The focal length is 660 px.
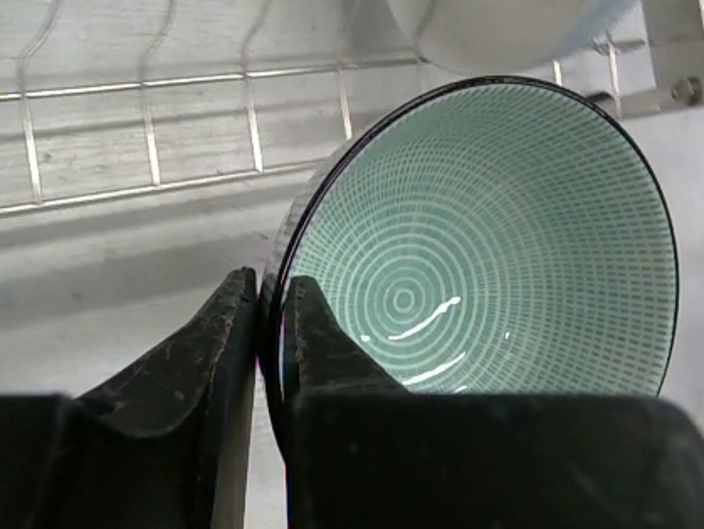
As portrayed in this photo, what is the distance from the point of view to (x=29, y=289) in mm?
240

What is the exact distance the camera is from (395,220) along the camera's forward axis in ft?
0.581

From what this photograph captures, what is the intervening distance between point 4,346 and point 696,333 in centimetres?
39.4

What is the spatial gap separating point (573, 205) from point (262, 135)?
0.498 feet

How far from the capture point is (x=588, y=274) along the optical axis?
184 millimetres

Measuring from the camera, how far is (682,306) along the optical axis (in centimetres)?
42.5

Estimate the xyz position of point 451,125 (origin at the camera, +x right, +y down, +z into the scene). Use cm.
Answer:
(2.4, -3.4, 15.9)

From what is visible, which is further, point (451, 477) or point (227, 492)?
point (227, 492)

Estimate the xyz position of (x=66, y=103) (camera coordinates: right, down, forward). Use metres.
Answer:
(-0.111, -0.063, 0.245)

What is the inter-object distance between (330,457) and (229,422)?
0.180 ft

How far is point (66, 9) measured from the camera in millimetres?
243

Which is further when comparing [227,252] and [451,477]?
[227,252]

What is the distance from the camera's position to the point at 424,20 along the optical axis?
0.269m

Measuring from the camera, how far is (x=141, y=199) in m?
0.260

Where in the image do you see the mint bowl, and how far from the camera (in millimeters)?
(496,242), 186 millimeters

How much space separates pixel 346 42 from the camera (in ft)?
1.002

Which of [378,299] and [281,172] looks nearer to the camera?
[378,299]

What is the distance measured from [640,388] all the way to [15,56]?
0.778 ft

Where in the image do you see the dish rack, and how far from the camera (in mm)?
(26, 91), 237 mm
